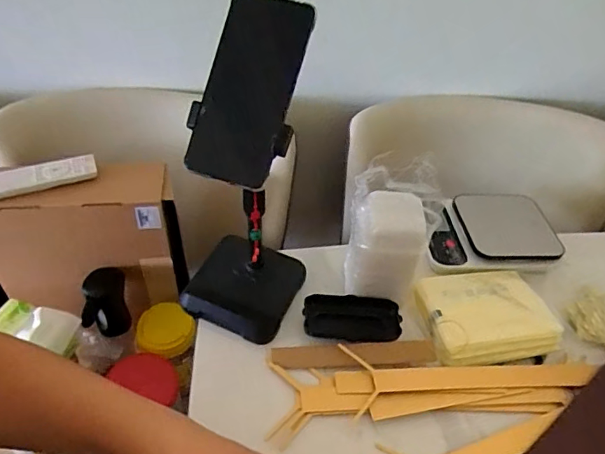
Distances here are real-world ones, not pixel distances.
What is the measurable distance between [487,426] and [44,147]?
738 millimetres

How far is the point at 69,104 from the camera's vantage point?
27.70 inches

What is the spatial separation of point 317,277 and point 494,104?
1.349 ft

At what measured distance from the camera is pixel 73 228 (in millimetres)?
617

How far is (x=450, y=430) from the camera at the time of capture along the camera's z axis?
48.5 cm

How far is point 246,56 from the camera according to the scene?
0.412m

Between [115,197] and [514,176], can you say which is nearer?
[115,197]

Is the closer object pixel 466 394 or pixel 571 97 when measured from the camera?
pixel 466 394

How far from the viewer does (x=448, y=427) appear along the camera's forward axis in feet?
1.599

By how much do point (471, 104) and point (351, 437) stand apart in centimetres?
53.9

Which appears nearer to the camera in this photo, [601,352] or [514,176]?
[601,352]

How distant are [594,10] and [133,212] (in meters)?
0.695

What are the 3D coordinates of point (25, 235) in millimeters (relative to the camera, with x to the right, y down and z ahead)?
(-370, 11, 615)

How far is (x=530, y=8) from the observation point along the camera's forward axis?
2.101ft

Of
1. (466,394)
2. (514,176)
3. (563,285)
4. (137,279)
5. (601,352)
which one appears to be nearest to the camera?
(466,394)

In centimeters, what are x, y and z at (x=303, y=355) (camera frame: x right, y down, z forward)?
(0.1, 14.3, 52.6)

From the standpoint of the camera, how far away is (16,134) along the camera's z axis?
0.727 m

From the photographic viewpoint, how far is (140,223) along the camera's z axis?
24.66 inches

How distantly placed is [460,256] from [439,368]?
0.170m

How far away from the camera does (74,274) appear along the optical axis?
666mm

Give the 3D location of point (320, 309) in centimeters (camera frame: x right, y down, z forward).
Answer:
(2.1, 9.7, 55.9)

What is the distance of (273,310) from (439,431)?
0.214m

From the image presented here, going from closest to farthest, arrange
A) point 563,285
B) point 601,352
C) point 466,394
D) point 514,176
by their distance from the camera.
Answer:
point 466,394, point 601,352, point 563,285, point 514,176
